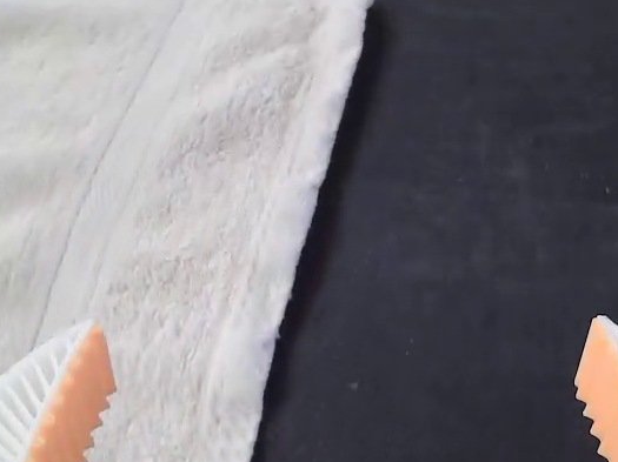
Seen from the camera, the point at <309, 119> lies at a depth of 0.227 m.
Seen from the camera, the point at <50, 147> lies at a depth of 0.236 m.
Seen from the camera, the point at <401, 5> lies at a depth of 0.249 m.
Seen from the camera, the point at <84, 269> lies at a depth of 0.213 m.
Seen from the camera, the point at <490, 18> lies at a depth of 0.242 m.
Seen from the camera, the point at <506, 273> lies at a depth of 0.200 m.
